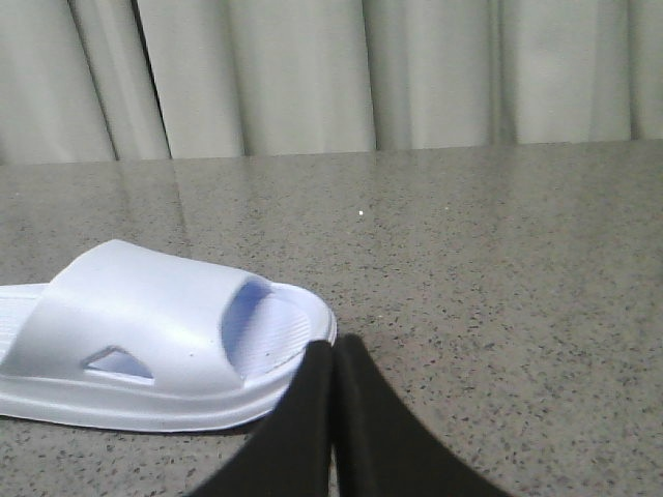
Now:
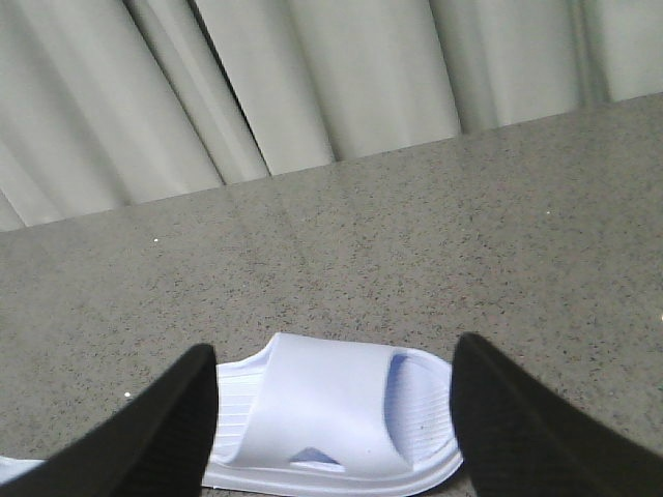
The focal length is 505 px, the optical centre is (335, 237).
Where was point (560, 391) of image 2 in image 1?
[433, 342]
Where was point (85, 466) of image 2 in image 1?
on the gripper
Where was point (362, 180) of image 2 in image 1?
[267, 171]
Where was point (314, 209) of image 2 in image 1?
[209, 186]
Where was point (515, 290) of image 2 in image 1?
[403, 260]
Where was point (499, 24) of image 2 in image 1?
[425, 45]
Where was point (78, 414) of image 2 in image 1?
out of view
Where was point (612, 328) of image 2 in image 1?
[496, 295]
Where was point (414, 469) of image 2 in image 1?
[245, 386]
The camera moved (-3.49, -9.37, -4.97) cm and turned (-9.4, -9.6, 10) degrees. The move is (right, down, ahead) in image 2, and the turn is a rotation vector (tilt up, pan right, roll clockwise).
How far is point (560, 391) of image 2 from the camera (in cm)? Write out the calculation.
Same point in image 1: (433, 342)
Lens distortion: small
Without the rotation = (433, 342) rotated by (9.4, 9.6, -10) degrees = (532, 234)
Disparity in y = 234 - 391 = -157 px
Pixels from centre = 234 - 237 = -3 px
Depth = (focal length · move down - pixels from centre · move ahead) / disparity = (505 · (-9.37) - (-3) · (-4.97)) / (-157) = (-4731.85 - 14.91) / (-157) = -4746.76 / (-157) = 30.2 cm
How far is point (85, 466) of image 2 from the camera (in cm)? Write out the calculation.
Same point in image 1: it moves with the camera, so can't triangulate
Depth ≈ 6.9 cm
